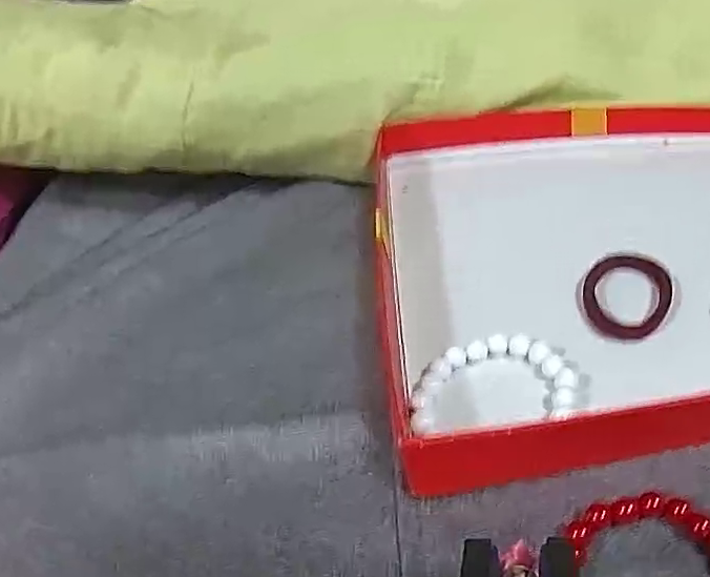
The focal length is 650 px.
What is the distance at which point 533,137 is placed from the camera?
16.13 inches

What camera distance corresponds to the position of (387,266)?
0.30 m

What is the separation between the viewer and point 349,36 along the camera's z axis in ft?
1.34

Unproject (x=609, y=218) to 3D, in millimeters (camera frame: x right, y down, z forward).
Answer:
(136, -41, 329)

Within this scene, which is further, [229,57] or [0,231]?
[0,231]

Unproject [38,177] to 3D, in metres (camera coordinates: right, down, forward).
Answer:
(-0.264, -0.098, 0.482)

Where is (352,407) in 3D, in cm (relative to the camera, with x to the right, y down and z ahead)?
(-0.1, 4.7, 25.7)

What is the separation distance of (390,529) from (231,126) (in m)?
0.27

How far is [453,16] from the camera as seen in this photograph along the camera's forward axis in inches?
16.74

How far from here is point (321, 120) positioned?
1.298 feet

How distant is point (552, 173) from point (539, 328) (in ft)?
0.49

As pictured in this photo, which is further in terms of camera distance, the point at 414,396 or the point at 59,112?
the point at 59,112

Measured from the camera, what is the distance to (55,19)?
40.6 cm

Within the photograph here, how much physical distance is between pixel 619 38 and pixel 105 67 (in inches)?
14.33

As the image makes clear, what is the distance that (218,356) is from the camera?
11.81 inches

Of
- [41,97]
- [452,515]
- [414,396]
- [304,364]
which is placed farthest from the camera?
[41,97]

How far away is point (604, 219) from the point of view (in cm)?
32.8

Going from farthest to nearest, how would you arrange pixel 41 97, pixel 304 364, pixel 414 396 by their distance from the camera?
pixel 41 97, pixel 304 364, pixel 414 396

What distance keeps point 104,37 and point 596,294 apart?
35.5 centimetres

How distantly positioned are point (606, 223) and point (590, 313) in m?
0.09

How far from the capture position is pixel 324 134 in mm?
400

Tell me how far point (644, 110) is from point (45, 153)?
15.94 inches

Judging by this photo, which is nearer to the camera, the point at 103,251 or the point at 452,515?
the point at 452,515
